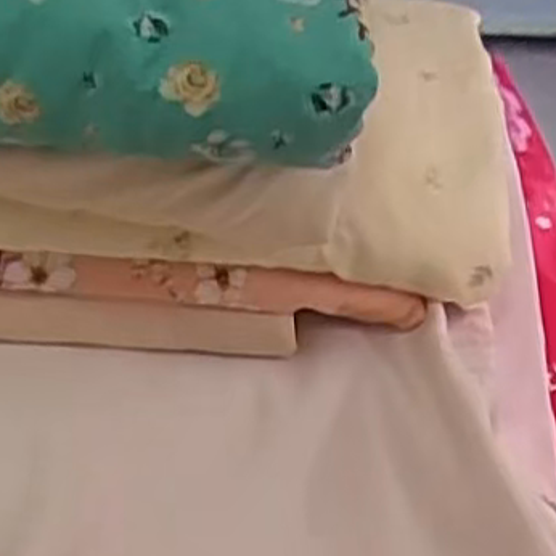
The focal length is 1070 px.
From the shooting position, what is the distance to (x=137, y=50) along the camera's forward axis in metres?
0.524

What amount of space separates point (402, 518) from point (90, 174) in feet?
0.866

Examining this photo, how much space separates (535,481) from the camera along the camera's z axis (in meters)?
0.712

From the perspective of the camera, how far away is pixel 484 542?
60.7cm

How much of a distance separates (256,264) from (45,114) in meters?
0.196

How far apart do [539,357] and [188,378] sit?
24.1 centimetres

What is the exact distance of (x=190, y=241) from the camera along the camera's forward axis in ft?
2.143

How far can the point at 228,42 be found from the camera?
0.524 meters

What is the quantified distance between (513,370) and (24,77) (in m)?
0.373

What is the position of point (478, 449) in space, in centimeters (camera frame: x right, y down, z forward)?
(11.4, 9.9, 63.5)

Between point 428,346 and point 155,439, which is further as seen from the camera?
point 428,346

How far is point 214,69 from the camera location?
51.8 cm

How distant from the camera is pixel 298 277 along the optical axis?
70.5 centimetres

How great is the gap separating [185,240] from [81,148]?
0.112 metres

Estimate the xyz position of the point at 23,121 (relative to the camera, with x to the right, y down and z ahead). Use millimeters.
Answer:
(-130, -80, 538)

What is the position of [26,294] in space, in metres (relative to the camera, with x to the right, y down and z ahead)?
(-0.161, 0.010, 0.672)

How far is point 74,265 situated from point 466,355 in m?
0.256

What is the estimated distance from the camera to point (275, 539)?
24.59 inches

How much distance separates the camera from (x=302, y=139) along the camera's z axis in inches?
21.50
